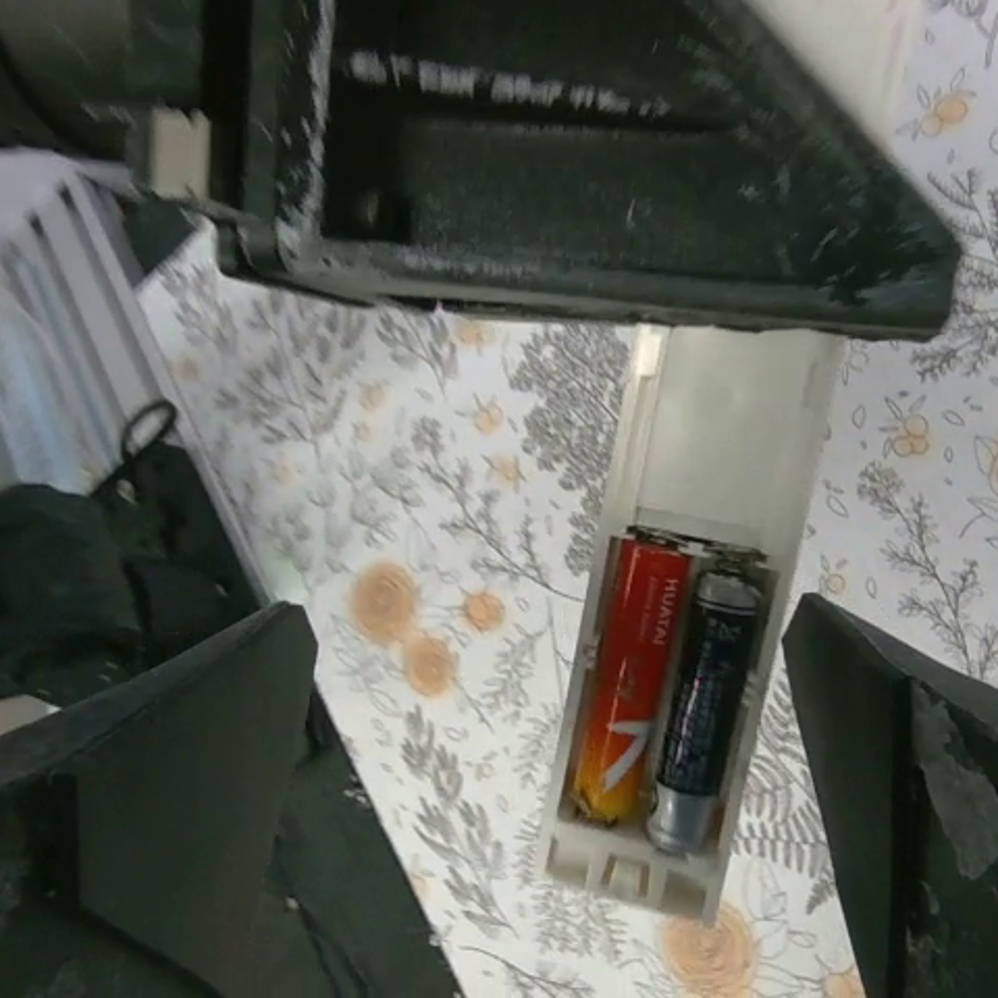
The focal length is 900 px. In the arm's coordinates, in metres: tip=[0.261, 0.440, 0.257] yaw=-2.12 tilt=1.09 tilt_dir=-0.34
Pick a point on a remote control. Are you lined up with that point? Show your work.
Remote control: pixel (726, 427)
Spot straight below the gripper: (776, 645)
Offset right in the picture ≈ 0.034 m, ignoring height (the point only appears left of the landing spot because of the viewpoint)
Offset up in the picture ≈ 0.025 m
Picture right, in the arm's axes = (cos(yaw), sin(yaw)) = (cos(-2.12), sin(-2.12)) = (-0.522, -0.853)
Picture up, in the arm's axes = (-sin(yaw), cos(yaw)) = (0.853, -0.522)
Move = offset right · picture right + offset up · picture up = 0.034 · (-0.522, -0.853) + 0.025 · (0.853, -0.522) = (0.004, -0.042) m
New position = tip + move = (0.261, 0.440) + (0.004, -0.042) = (0.265, 0.398) m
Length of the move = √(0.004² + (-0.042)²) = 0.042 m
Lined up (within 0.02 m)? 0.042 ≥ 0.02, so no
